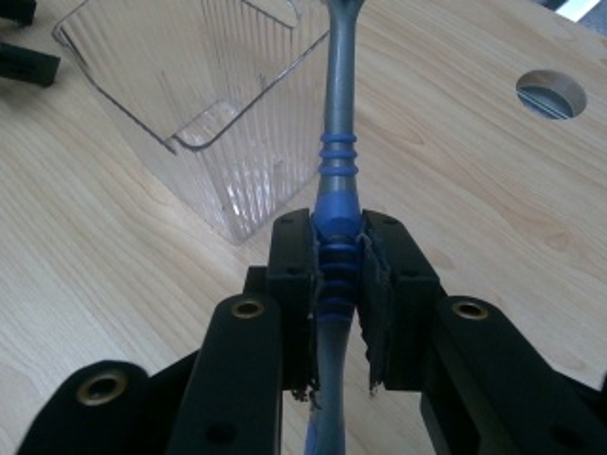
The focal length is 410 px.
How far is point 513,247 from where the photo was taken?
0.26m

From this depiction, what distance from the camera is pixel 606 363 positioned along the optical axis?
0.23 meters

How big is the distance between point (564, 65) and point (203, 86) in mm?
277

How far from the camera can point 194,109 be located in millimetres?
296

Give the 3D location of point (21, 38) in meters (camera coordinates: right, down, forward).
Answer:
(-0.242, -0.162, 0.345)

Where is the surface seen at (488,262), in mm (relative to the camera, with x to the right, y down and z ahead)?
(111, 21, 251)

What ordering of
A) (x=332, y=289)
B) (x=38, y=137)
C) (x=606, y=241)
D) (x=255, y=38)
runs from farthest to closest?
(x=38, y=137) → (x=606, y=241) → (x=255, y=38) → (x=332, y=289)

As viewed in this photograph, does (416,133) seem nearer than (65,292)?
No

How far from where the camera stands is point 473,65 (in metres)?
0.32

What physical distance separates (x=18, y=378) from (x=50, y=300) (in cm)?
4.4

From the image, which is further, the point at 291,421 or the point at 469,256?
the point at 469,256

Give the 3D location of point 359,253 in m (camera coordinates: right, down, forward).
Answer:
(0.013, 0.006, 0.099)

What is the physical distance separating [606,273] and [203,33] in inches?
11.26

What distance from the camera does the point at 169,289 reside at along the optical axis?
243mm

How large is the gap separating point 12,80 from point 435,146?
330 millimetres

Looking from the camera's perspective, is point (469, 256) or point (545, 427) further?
point (469, 256)

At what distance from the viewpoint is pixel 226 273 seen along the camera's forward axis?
0.811ft

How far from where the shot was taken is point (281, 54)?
0.750 ft

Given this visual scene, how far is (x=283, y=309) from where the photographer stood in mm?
77

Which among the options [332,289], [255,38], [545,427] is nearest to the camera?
[545,427]

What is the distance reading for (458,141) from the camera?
291 mm

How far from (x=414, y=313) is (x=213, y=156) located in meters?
0.12

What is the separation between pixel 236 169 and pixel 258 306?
0.411 ft
